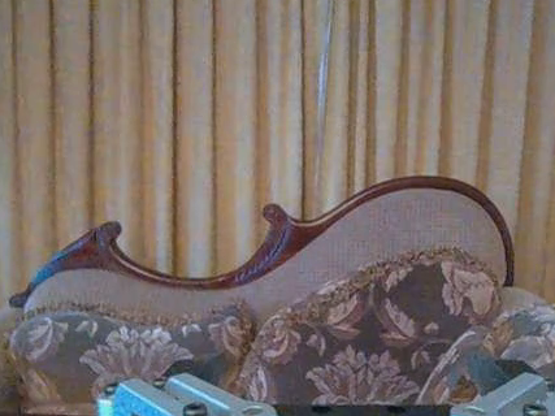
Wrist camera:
Query: Find the depth of the point at (419, 220). In meters, please.
Result: Approx. 1.61 m
Query: is the point at (438, 358) nearer to camera compared to the point at (404, 78)
Result: Yes
Query: Could you estimate how far the point at (447, 303) is from the camera? In meters, please.
Result: Approx. 1.37 m
Query: does the point at (61, 33) exceed 1.2 m in distance from the camera
Result: Yes
Query: how far away is the point at (13, 150) from the camera in this shot
In meters, please.
Result: Approx. 2.34 m
Query: Distance of the point at (200, 238) from camera < 1.7 m?
Result: No
